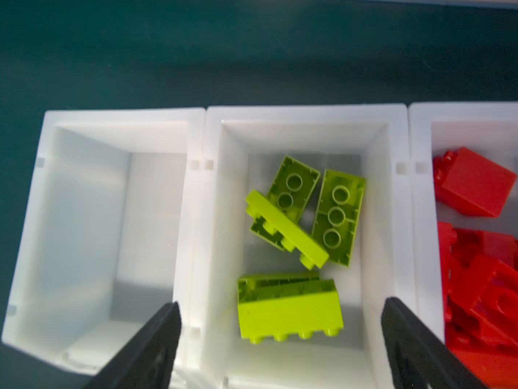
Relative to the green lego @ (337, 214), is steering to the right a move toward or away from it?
toward
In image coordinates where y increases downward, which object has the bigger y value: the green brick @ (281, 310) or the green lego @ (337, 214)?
the green brick
